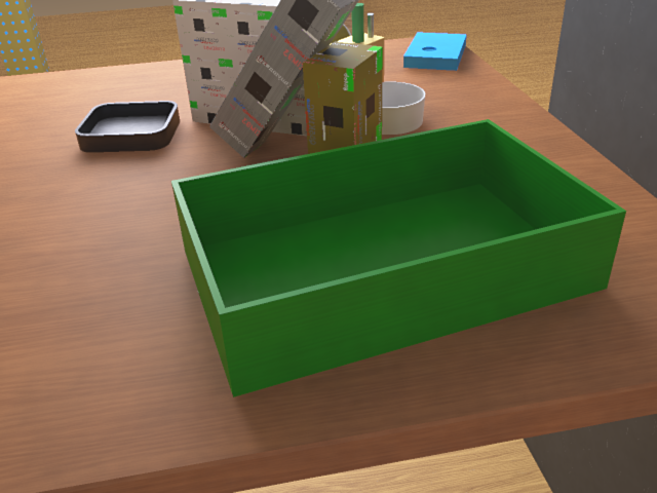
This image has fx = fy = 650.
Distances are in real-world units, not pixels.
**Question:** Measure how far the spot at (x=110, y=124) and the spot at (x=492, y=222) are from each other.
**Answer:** 45.9 centimetres

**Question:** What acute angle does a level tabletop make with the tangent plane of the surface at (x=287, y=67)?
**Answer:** 90°

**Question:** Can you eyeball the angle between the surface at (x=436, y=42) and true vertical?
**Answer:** 89°

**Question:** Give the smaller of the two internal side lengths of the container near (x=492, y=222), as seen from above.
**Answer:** 16.3 centimetres

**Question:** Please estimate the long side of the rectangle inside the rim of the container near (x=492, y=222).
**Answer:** 27.0 centimetres

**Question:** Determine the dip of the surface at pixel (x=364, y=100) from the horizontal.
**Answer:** 90°

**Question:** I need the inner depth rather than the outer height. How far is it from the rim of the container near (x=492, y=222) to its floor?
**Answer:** 6.2 centimetres

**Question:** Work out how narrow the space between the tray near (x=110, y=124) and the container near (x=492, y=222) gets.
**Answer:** 20.9 centimetres

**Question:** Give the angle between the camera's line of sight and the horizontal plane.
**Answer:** 34°

